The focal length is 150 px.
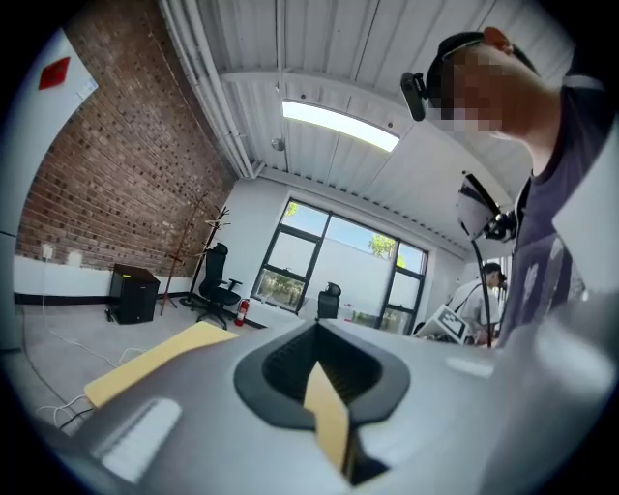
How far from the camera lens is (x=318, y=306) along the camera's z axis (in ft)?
5.44

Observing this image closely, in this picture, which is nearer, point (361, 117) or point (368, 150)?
point (361, 117)

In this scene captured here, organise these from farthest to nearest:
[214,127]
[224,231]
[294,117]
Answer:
[224,231] > [214,127] > [294,117]

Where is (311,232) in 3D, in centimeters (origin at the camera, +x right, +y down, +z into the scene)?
(-3.4, -28.5, 287.1)

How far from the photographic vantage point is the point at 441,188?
1708 mm

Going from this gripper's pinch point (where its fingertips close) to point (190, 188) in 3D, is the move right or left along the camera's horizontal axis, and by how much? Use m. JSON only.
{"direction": "left", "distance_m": 1.753}

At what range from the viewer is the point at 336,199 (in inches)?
105.59

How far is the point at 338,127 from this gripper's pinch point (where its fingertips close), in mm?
1631

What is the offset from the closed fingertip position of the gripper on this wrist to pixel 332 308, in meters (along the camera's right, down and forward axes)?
(0.235, 0.762, 1.707)

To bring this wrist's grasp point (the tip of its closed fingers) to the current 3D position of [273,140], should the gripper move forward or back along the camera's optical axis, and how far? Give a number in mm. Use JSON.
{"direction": "forward", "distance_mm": 1402}

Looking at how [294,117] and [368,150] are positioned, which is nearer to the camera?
[294,117]

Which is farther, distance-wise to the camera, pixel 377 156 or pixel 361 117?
pixel 377 156

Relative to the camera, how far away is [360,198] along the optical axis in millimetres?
2714

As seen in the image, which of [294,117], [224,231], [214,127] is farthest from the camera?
[224,231]

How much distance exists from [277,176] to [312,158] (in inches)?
33.22

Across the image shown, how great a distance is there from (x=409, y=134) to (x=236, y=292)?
3.35 meters

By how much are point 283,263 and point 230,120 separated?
94.25 inches

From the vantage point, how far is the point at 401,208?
2.56 m

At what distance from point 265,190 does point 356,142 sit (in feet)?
6.14

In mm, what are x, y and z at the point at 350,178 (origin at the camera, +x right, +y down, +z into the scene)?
(638, -1188, 2346)

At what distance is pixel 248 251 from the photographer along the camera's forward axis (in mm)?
2466

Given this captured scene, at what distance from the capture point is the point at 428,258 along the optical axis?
2.90m

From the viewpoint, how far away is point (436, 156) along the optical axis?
1307mm

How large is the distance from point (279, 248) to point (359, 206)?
1752mm

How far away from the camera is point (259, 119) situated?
159.7 cm

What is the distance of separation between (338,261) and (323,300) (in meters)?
1.20

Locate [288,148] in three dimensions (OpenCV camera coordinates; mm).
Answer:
(-401, -1587, 2066)
